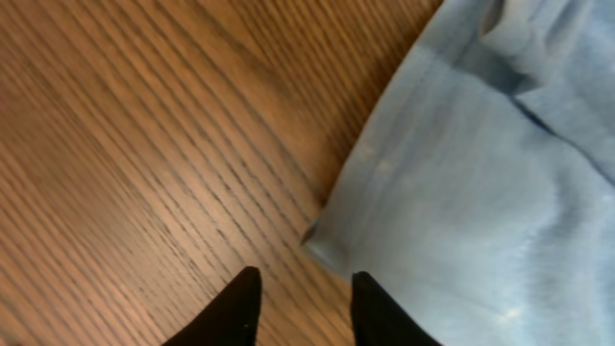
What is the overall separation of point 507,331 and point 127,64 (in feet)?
0.642

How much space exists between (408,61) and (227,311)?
0.336 ft

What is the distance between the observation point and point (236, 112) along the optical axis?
12.6 cm

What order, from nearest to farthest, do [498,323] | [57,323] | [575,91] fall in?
1. [575,91]
2. [498,323]
3. [57,323]

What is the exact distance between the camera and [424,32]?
0.113 m

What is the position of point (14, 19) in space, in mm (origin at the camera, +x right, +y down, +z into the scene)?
(-120, -63, 127)

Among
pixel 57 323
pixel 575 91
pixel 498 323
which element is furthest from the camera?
pixel 57 323

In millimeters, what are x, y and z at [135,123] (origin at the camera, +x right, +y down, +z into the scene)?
(-73, -21, 132)

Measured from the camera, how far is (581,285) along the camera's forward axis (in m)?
0.126

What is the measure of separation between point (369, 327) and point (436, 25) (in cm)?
10.3

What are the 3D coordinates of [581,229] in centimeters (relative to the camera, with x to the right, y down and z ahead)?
(10.7, 2.2, 12.1)

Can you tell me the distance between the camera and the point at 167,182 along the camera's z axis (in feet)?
0.446

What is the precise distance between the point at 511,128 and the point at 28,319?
0.243 metres

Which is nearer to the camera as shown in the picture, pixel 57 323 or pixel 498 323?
pixel 498 323

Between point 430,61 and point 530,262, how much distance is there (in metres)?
0.091

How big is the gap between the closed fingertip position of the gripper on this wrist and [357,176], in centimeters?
5.0

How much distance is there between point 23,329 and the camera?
0.161 metres

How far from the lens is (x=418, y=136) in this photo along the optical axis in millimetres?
121

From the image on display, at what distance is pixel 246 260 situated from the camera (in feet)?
0.461

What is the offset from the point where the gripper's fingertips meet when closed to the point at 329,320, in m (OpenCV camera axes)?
(0.010, 0.034, 0.048)

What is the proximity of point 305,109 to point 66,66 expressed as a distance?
102 mm

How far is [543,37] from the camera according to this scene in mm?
109

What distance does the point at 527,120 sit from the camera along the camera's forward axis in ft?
0.378

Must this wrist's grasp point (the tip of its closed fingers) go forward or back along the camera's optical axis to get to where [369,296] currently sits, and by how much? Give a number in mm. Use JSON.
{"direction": "back", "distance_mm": 20}

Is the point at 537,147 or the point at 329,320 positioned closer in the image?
the point at 537,147

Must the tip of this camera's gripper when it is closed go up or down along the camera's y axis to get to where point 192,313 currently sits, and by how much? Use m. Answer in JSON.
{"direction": "down", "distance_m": 0.034}

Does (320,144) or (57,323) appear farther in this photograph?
(57,323)
